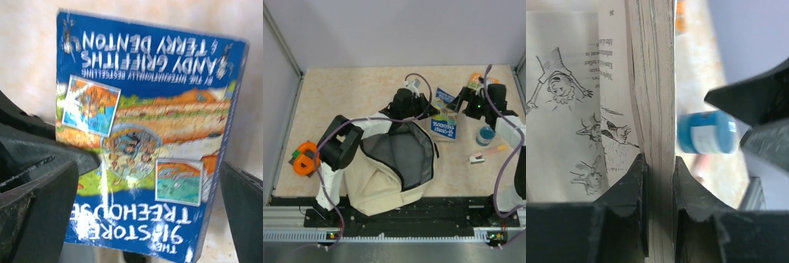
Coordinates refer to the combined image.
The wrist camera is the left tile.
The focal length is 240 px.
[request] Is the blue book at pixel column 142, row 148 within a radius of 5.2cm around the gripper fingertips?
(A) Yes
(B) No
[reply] A
